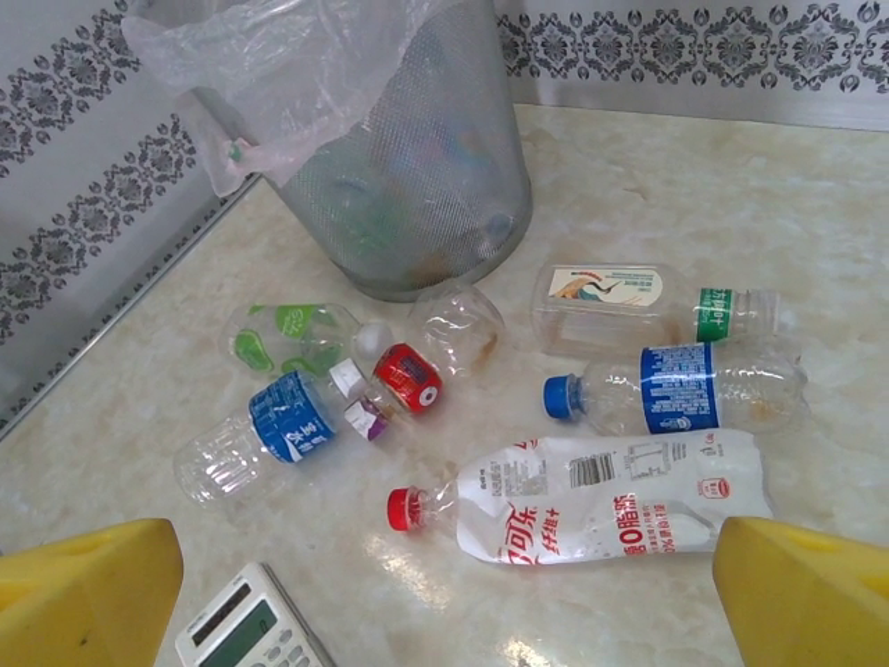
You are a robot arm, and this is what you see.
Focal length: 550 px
Q: The red cap at (404, 509) stays put; if you carried the flat grey calculator at (250, 626) there, would you move it right or left across the image?
A: right
Q: Is the bin at (417, 181) on the right-hand or left-hand side of the flat grey calculator at (250, 626) in this picture?
A: right
Q: On screen, must the flat grey calculator at (250, 626) move down or up to reach the red cap at (404, 509)?
A: up
Q: As seen in the frame, should the red cap at (404, 509) be carried up or down to reach the bin at (417, 181)?
A: up
